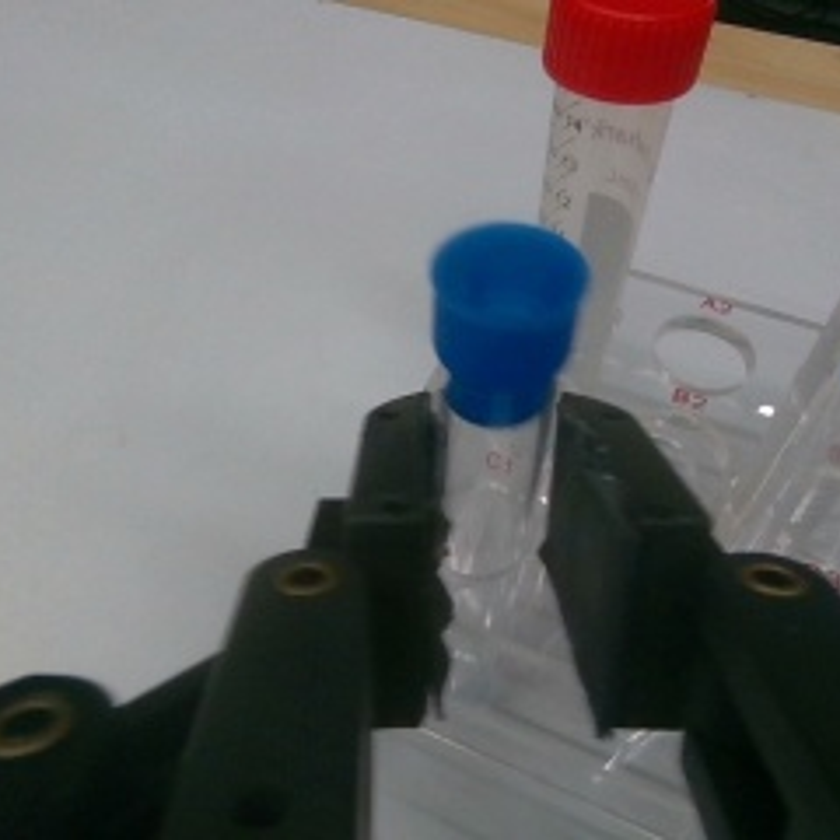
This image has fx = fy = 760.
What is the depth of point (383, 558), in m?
0.074
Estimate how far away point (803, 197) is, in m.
0.268
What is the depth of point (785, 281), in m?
0.243
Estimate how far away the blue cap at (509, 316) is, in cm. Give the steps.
Physical size ≈ 2.0 cm
Edges: (509, 225), (509, 425)
Size in the image = 425 - 225 = 200 px
Depth = focal length * physical size / size in the image = 760 * 2.0 / 200 = 7.6 cm
